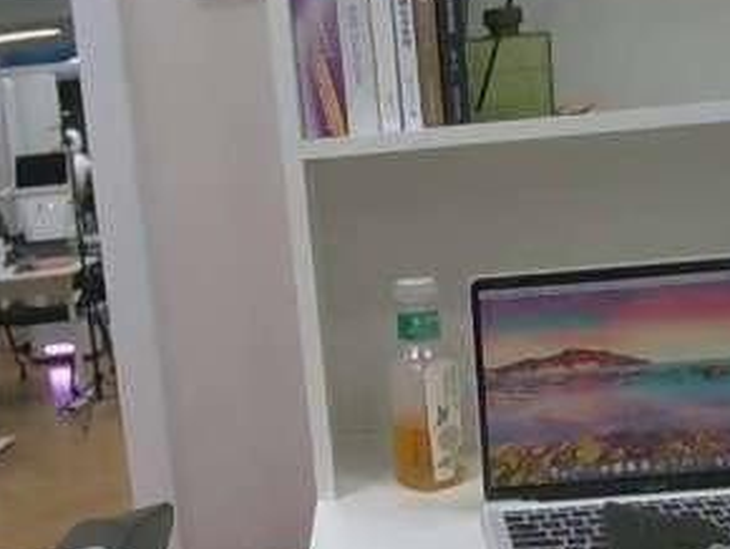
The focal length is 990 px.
Prompt: real length of the small bottle at (424, 384)?
Response: about 0.204 m

Prompt: check: width of the small bottle at (424, 384) < 0.1 m? (Y/N)
Response: Y

Prompt: please estimate depth for the green label at (419, 323)
Response: about 0.947 m

